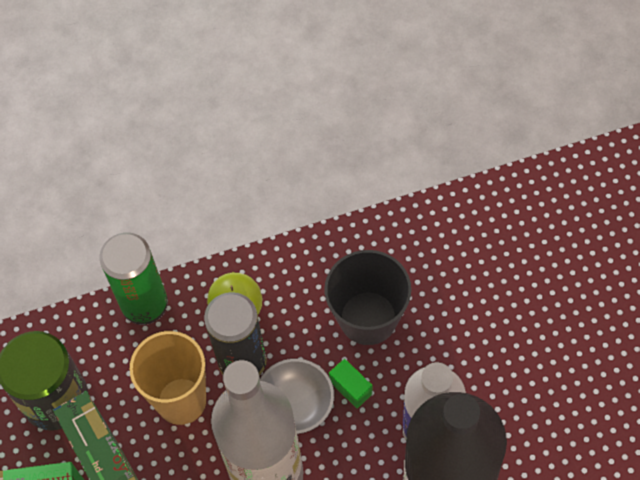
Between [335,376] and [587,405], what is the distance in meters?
0.271

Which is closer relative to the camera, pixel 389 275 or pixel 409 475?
pixel 409 475

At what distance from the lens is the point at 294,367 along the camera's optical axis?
1427mm

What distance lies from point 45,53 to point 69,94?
0.364 feet

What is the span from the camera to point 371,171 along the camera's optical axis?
2.472 meters

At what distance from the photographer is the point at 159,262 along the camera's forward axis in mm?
2407

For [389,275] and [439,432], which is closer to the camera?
[439,432]

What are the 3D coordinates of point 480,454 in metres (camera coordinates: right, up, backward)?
(0.137, -0.182, -1.126)

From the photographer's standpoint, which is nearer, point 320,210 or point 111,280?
point 111,280

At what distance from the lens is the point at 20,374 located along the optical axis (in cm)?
133.5

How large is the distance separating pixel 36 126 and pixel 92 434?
1.405 metres

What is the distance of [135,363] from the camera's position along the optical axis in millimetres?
1344

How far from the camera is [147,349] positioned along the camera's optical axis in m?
1.358

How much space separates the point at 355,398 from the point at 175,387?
0.651ft

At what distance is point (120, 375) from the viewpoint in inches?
57.01

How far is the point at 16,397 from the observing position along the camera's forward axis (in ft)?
4.361

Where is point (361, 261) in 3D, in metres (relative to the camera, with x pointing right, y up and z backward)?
(0.045, -0.023, -1.425)
